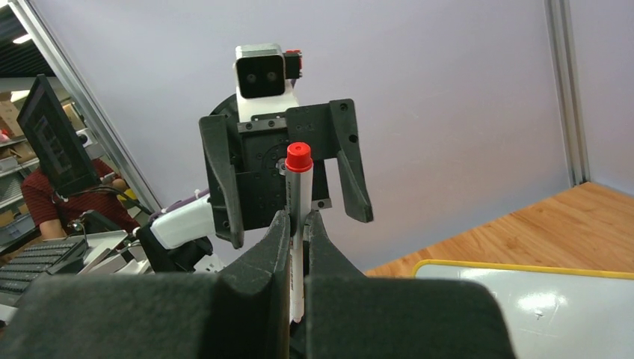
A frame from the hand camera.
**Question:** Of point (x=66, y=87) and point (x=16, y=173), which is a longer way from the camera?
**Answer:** point (x=16, y=173)

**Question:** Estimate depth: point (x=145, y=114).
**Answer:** about 72.2 cm

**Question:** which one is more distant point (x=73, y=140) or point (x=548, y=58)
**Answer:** point (x=548, y=58)

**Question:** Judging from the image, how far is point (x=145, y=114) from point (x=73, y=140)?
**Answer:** about 16.2 cm

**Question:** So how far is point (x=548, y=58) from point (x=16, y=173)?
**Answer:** about 450.0 cm

